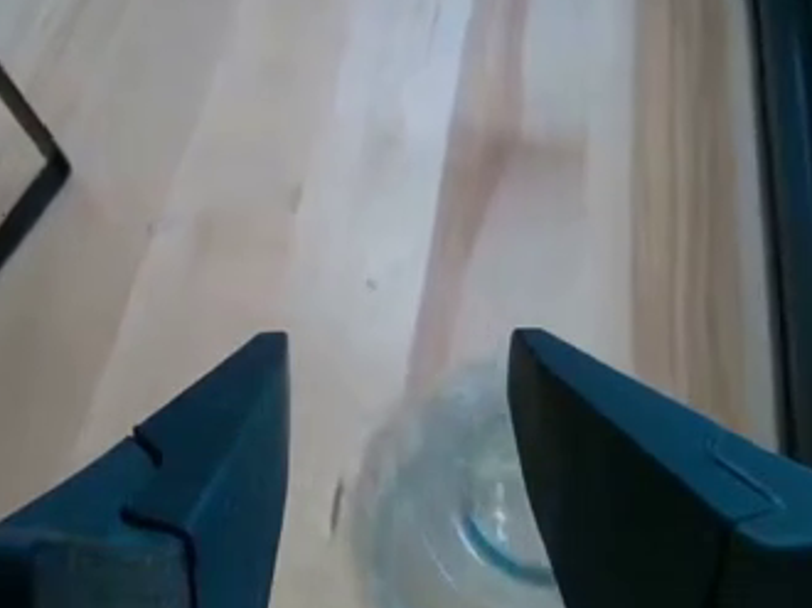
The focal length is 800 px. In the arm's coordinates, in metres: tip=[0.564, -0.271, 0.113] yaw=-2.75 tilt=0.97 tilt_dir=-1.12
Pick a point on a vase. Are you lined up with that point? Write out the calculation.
Vase: at (456, 508)
Where the gripper would land, going straight down: (418, 545)
Error right in the picture ≈ 0.010 m
Error up in the picture ≈ 0.009 m
Picture right, in the arm's axes = (cos(yaw), sin(yaw)) = (cos(-2.75), sin(-2.75)) = (-0.924, -0.382)
Picture up, in the arm's axes = (-sin(yaw), cos(yaw)) = (0.382, -0.924)
Move = error right × picture right + error up × picture up = 0.010 × (-0.924, -0.382) + 0.009 × (0.382, -0.924) = (-0.006, -0.012) m
Goal = tip + move = (0.564, -0.271) + (-0.006, -0.012) = (0.558, -0.283) m
Length of the move = √((-0.006)² + (-0.012)²) = 0.013 m
Lined up (within 0.02 m)? 0.013 < 0.02, so yes
